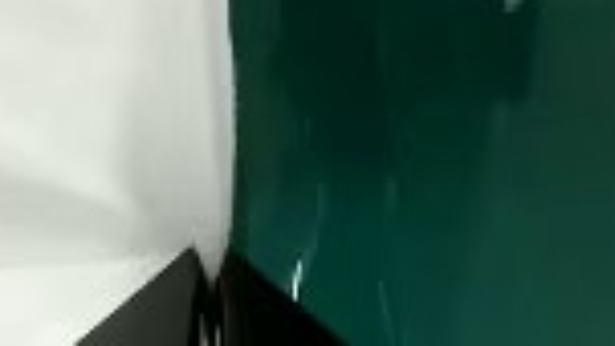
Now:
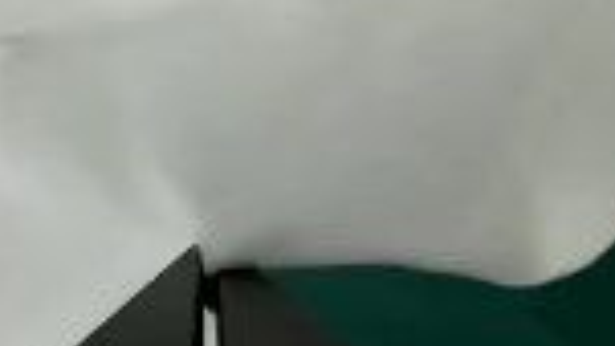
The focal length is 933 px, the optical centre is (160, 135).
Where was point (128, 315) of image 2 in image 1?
on the gripper
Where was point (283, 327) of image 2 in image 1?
on the gripper
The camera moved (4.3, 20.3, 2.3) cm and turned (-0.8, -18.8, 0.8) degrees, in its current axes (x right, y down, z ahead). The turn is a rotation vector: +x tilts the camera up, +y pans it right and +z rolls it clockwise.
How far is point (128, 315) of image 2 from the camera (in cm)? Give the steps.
In image 1: it moves with the camera, so can't triangulate
Depth by eye ≈ 13.6 cm
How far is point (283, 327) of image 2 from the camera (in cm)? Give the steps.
In image 1: it moves with the camera, so can't triangulate
Depth by eye ≈ 13.2 cm
